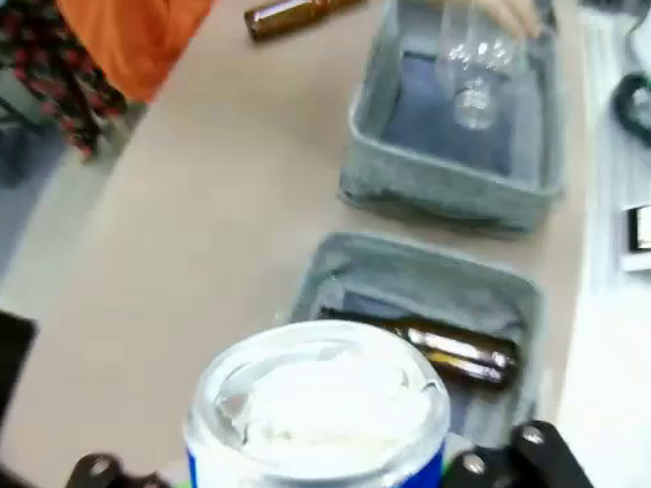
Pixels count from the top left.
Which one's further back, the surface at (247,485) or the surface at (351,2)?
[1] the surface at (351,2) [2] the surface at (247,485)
[1]
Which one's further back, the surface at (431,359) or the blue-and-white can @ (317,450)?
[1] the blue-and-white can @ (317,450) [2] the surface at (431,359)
[2]
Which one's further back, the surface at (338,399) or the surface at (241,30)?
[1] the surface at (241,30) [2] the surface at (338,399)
[1]
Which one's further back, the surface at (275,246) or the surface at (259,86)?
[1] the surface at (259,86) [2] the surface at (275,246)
[1]
